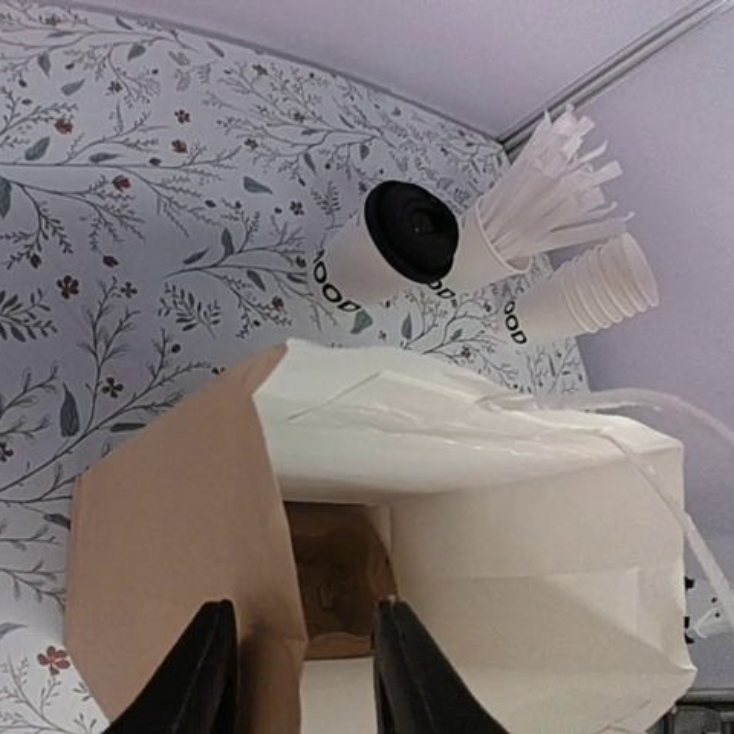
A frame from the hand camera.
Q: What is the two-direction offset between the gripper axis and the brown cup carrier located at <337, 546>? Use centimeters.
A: 2.2 cm to the right; 18.3 cm down.
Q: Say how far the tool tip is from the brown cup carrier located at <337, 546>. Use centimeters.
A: 27.1 cm.
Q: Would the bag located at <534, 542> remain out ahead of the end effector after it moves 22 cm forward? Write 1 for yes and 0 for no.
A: 0
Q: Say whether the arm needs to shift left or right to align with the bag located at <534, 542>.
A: Right.
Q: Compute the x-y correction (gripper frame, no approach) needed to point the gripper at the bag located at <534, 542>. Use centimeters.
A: 12.3 cm to the right; 11.0 cm down.
